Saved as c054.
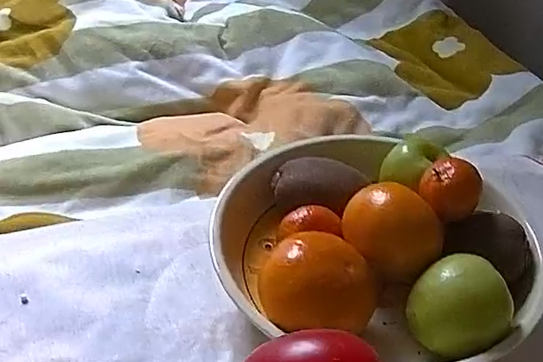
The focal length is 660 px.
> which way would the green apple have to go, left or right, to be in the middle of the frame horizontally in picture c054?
left
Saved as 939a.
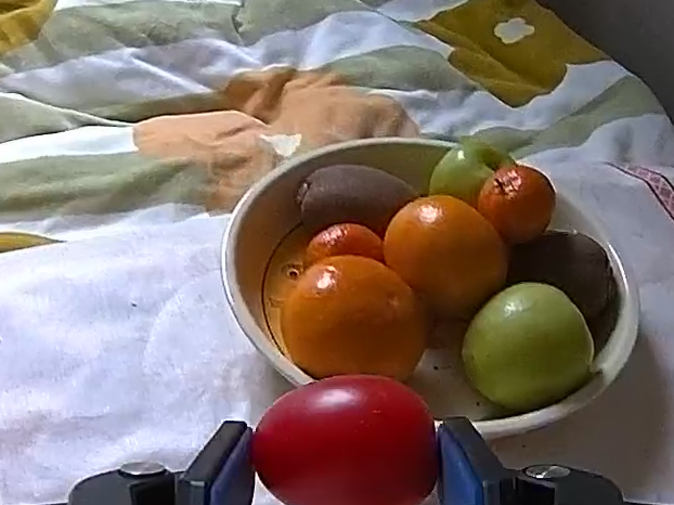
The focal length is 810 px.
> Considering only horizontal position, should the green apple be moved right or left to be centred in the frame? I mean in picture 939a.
left
